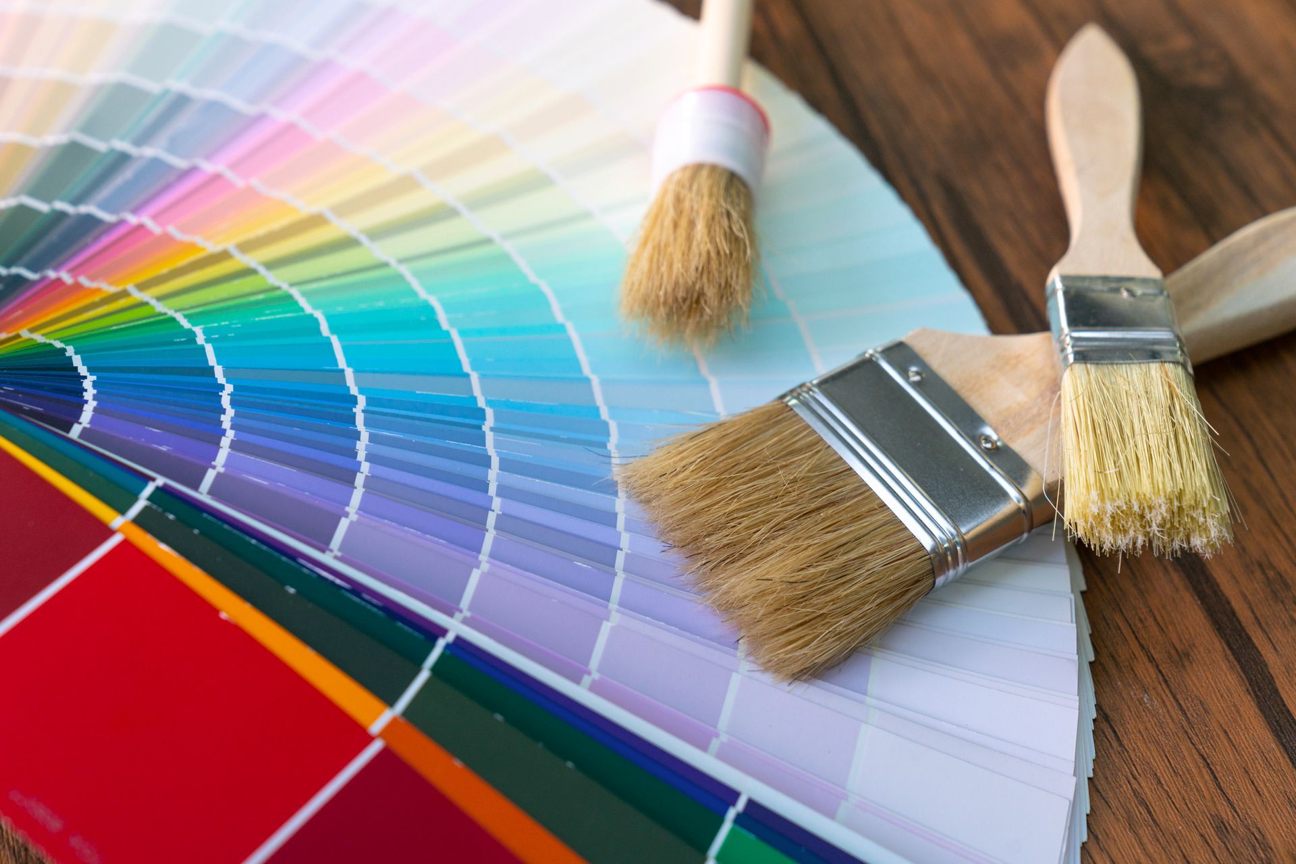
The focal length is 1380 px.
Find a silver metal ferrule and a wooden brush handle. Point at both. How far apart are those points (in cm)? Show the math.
Silver metal ferrule: at (925, 456), depth ≈ 37.7 cm
Wooden brush handle: at (1097, 156), depth ≈ 44.9 cm
Difference in the image plane ≈ 12.0 cm
Depth difference = 44.9 - 37.7 = 7.2 cm
Straight-line distance = √(difference in the image plane² + depth difference²) = √(12.0² + 7.2²) = 14.0 cm
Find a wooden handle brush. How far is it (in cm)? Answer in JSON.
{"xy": [1120, 336], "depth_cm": 38.6}
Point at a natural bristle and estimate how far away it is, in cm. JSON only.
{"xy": [781, 539], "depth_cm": 36.6}
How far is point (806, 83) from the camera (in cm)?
51.6
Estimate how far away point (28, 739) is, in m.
0.339
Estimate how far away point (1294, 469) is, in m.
0.421
